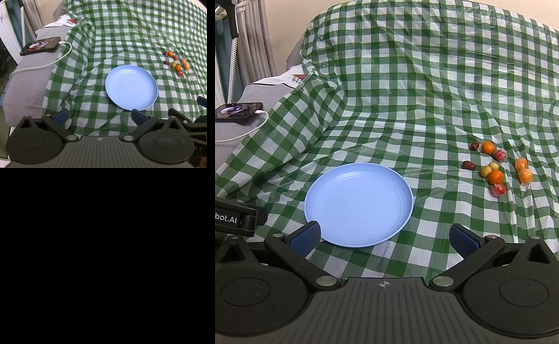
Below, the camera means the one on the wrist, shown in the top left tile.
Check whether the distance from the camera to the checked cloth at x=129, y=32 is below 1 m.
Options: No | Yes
Yes
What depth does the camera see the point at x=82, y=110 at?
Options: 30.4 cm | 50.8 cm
30.4 cm
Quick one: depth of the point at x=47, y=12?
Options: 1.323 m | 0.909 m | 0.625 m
0.625 m
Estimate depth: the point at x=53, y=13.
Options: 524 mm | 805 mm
524 mm
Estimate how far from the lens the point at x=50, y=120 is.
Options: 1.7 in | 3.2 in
3.2 in
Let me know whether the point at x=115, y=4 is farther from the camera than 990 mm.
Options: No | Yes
No
